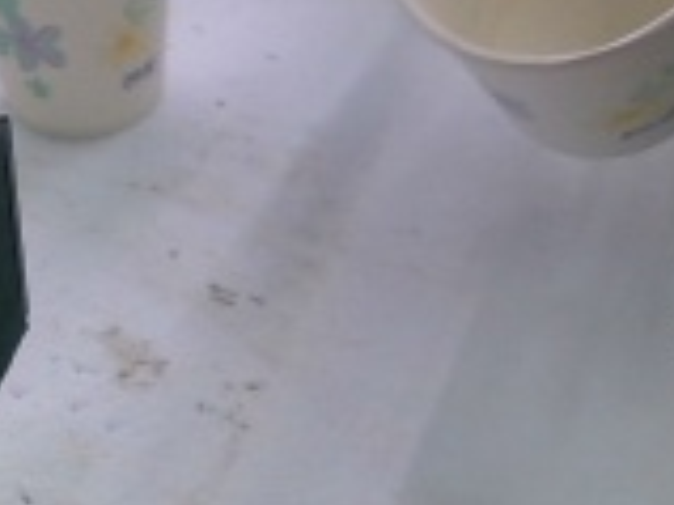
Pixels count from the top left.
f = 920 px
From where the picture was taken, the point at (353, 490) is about 22.1 centimeters away.
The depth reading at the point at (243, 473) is 22.1 centimeters.
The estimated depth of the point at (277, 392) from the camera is 23.6 centimeters.
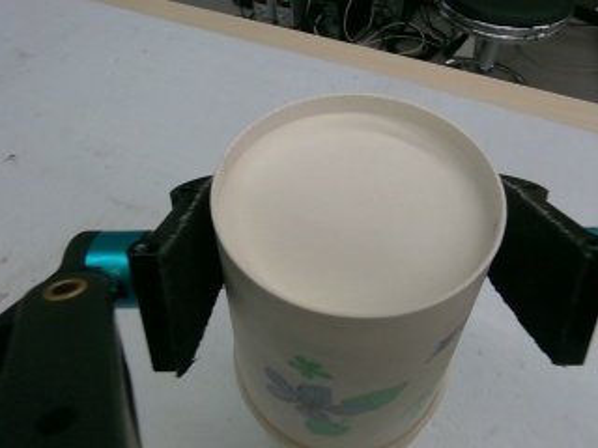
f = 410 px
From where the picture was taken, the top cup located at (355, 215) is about 8.8 centimeters away.
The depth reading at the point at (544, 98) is 38.7 centimeters.
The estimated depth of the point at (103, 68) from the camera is 44.3 centimeters.
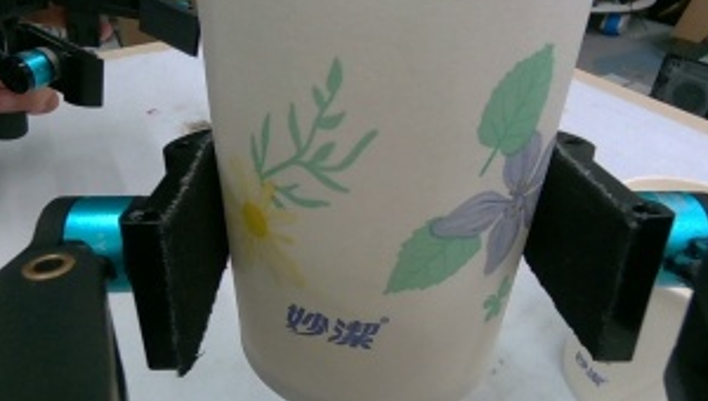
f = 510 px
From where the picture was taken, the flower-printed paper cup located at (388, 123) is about 6.5 centimeters away.
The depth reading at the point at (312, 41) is 6.1 centimeters.
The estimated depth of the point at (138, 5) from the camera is 26.9 centimeters.
